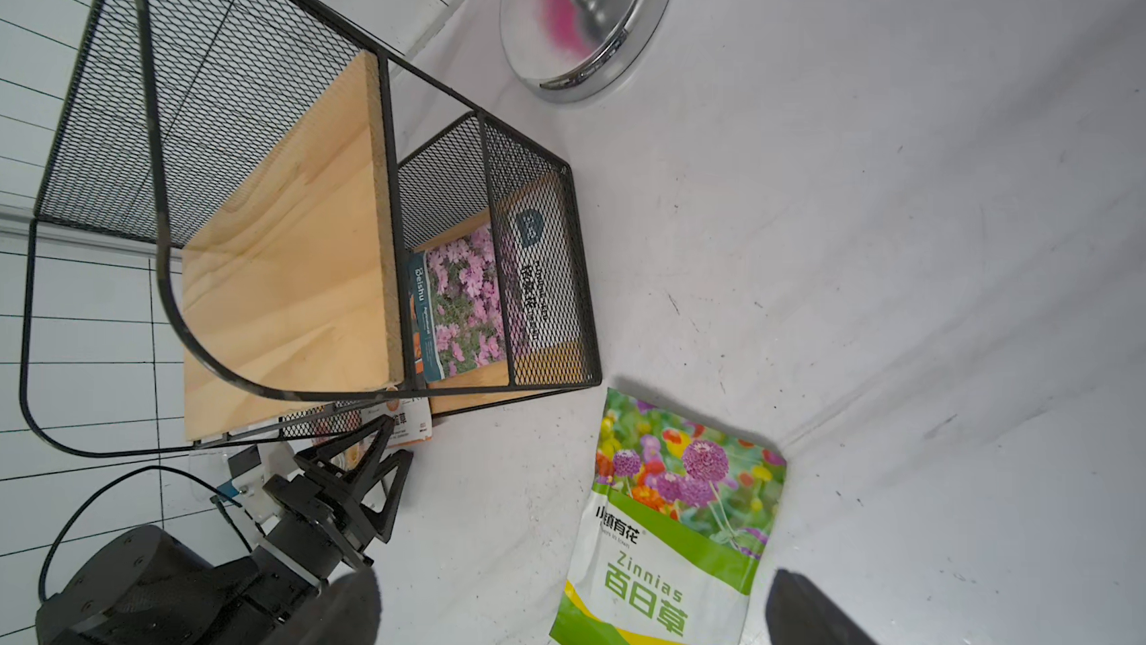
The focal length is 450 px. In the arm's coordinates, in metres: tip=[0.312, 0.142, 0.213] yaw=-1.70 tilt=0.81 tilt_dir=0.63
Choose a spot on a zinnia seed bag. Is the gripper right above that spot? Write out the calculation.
Zinnia seed bag: at (676, 521)
Going straight down, the gripper lands at: (782, 468)
Gap right in the picture ≈ -0.063 m
Gap up in the picture ≈ -0.037 m
Picture right, in the arm's axes = (cos(yaw), sin(yaw)) = (cos(-1.70), sin(-1.70)) = (-0.129, -0.992)
Picture up, in the arm's axes = (-sin(yaw), cos(yaw)) = (0.992, -0.129)
Move = gap right * picture right + gap up * picture up = -0.063 * (-0.129, -0.992) + (-0.037) * (0.992, -0.129) = (-0.029, 0.067) m
New position = tip + move = (0.312, 0.142) + (-0.029, 0.067) = (0.283, 0.209) m
Distance to move = sqrt((-0.029)^2 + 0.067^2) = 0.073 m
Lined up (within 0.02 m)? 0.073 >= 0.02, so no
